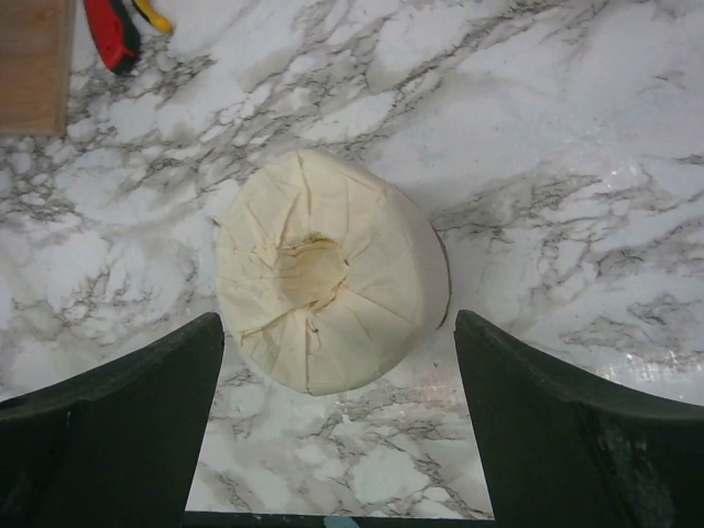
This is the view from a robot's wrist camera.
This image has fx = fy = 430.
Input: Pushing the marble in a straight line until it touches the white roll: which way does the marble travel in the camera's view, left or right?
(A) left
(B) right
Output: A
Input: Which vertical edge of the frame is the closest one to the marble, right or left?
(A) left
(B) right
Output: B
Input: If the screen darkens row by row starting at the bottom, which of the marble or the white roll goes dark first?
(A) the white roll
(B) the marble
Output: A
